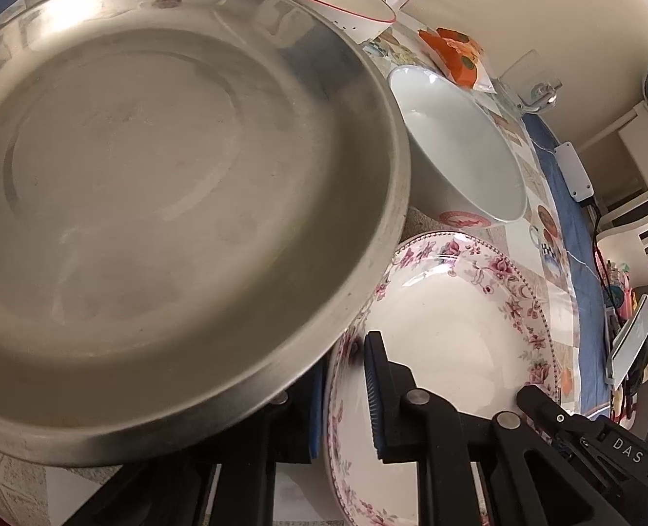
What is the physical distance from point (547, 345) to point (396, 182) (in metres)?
0.169

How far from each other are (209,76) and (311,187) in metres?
0.082

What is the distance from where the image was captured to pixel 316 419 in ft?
0.238

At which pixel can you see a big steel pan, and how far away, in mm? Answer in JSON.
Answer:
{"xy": [147, 197], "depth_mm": 91}

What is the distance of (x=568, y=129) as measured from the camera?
1.531ft

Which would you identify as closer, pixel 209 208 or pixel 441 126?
pixel 209 208

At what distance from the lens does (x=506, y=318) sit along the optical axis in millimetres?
172

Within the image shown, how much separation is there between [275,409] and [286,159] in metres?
0.095

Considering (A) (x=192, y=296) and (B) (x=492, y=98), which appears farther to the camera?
(B) (x=492, y=98)

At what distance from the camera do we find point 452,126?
183mm

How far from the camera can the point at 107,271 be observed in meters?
0.076

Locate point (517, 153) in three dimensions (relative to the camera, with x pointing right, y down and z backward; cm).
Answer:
(25.2, -14.7, -31.5)

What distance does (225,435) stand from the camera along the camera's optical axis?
2.45 inches

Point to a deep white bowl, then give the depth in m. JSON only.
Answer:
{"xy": [460, 157], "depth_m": 0.187}

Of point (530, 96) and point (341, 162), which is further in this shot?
point (530, 96)

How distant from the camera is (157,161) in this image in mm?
96

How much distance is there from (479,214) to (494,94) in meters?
0.423

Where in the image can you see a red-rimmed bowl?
(332, 2)

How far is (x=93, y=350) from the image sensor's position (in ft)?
0.220

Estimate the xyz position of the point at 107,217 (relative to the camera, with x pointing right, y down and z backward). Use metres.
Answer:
(-0.074, -0.015, -0.082)
